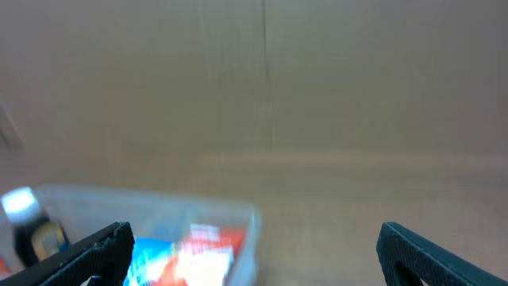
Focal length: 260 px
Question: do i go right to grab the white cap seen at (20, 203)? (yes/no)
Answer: No.

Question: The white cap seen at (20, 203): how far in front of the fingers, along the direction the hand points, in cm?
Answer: Around 17.3 cm forward.

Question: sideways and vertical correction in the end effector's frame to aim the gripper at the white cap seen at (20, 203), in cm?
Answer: You'd move 27.8 cm left and 12.3 cm down.

